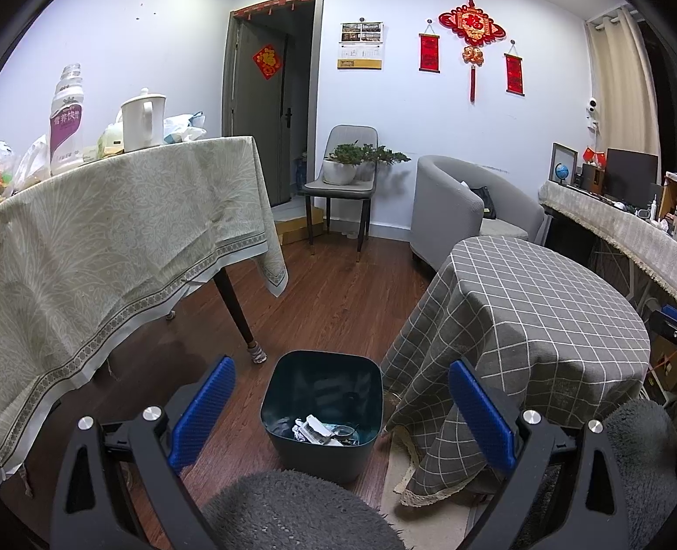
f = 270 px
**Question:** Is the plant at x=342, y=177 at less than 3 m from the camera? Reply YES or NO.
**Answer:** YES

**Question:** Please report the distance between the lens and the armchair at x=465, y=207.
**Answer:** ~1.06 m

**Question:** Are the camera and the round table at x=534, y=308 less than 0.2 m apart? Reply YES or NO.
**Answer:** NO

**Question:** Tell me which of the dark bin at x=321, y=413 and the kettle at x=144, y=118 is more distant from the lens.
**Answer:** the dark bin

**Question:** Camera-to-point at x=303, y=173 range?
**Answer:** ~3.11 m

